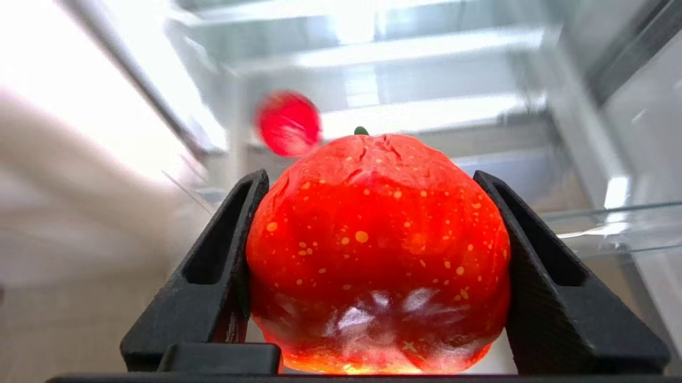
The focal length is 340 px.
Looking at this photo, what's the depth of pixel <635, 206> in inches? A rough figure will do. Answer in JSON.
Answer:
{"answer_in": 16}
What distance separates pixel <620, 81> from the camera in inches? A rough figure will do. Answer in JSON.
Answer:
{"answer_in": 16}
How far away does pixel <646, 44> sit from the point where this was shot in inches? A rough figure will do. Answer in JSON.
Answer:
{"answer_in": 14}
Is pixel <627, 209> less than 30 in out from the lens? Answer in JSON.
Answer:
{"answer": true}
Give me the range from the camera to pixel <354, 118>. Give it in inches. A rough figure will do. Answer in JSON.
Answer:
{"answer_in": 21}
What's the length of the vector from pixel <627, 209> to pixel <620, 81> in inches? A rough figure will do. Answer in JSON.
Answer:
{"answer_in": 6}
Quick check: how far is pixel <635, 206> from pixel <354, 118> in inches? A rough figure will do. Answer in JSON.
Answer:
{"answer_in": 15}
